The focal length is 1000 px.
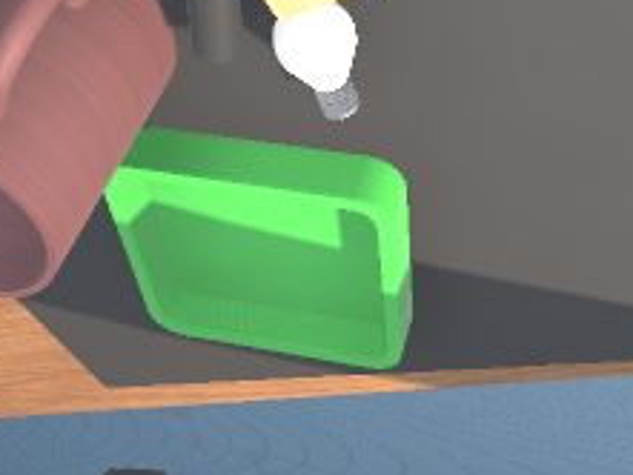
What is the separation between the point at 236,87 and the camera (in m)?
0.391

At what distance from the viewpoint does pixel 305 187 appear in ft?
1.282

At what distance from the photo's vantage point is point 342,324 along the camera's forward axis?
1.579ft

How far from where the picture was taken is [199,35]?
352 mm

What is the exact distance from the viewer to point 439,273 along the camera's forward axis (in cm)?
44.2

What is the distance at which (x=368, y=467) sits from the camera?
6.913ft

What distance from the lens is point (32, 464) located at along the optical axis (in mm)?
2590

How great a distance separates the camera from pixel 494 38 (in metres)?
0.337
